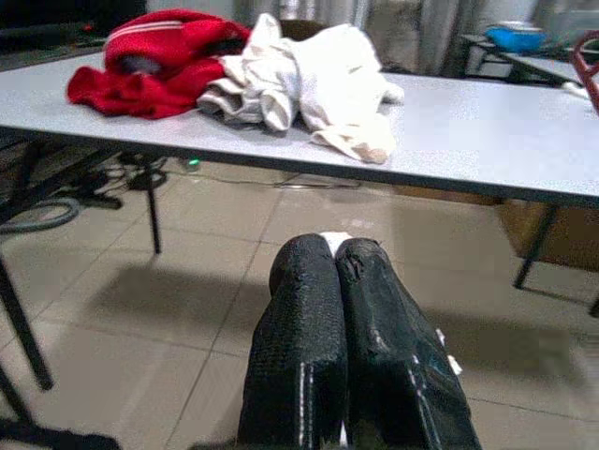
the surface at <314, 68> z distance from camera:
0.513 m
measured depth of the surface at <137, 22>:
0.555 m
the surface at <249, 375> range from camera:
0.061 m
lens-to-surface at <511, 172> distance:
0.476 m
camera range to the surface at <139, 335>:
1.046 m
